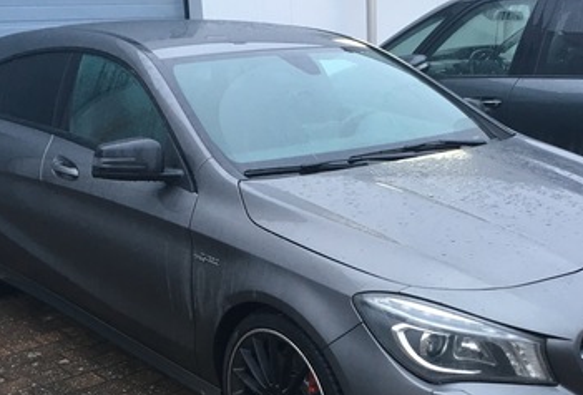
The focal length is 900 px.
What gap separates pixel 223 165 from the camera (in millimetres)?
3404

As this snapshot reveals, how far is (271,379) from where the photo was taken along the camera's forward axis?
10.1 ft

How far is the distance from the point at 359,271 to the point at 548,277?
23.2 inches

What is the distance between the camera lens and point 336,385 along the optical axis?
2766 millimetres

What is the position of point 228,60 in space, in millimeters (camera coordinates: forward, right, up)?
(3927, -268, 585)

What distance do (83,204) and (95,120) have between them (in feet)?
1.29

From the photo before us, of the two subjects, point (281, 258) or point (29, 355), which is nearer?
point (281, 258)

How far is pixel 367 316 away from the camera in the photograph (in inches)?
106

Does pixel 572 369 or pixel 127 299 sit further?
pixel 127 299

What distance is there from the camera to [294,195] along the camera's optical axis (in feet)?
10.6

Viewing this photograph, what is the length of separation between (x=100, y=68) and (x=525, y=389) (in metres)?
2.50

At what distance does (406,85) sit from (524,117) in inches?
58.4

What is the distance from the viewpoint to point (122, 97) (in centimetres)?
393

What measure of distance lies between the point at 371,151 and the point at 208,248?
0.83 m

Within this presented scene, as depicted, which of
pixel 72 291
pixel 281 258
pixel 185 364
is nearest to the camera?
pixel 281 258

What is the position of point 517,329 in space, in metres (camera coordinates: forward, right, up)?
(2.55, 0.66, -0.38)

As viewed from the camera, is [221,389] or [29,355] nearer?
[221,389]

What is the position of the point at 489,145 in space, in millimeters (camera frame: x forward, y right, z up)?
(3965, 879, 233)

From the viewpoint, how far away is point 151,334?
145 inches

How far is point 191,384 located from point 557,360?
155cm

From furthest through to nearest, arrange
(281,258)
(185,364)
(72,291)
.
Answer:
(72,291)
(185,364)
(281,258)

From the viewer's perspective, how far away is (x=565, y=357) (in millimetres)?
2521

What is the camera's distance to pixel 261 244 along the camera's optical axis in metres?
3.07
